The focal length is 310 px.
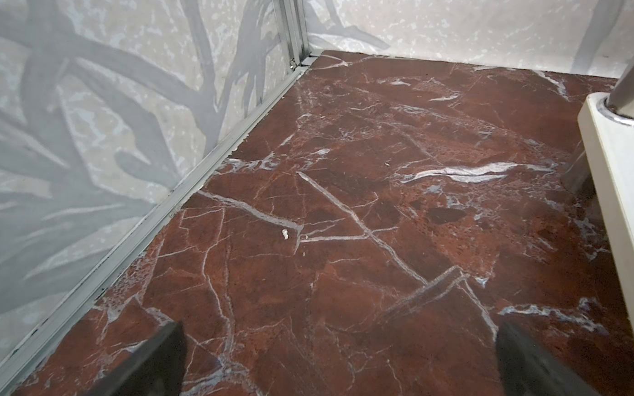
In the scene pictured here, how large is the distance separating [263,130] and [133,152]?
4.90 inches

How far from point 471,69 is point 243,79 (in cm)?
29.9

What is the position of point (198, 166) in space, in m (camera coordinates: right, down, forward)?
(-0.142, -0.038, 0.386)

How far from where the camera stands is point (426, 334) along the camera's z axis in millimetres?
179

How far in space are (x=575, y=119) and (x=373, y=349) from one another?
0.915ft

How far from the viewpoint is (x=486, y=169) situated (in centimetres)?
24.8

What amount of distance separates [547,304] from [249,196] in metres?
0.22

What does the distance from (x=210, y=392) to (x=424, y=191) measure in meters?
0.19

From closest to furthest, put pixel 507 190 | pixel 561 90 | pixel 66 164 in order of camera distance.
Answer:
pixel 507 190, pixel 66 164, pixel 561 90

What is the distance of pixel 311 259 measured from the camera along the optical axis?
222 mm

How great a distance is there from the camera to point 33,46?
0.23 m

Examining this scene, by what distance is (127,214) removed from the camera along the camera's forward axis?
12.85 inches

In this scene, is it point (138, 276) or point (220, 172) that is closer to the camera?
point (138, 276)

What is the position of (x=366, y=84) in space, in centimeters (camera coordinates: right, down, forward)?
(6.2, -13.0, 36.0)

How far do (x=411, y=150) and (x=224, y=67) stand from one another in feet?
0.84

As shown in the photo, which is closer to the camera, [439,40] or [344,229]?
[344,229]

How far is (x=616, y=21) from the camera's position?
0.964ft

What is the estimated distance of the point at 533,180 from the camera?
233 millimetres

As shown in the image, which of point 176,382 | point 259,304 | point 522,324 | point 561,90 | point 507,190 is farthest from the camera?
point 561,90

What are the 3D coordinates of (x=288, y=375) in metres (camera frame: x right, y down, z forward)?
(-0.014, 0.090, 0.180)

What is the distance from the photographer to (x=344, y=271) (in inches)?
8.34

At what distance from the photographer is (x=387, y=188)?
253 millimetres
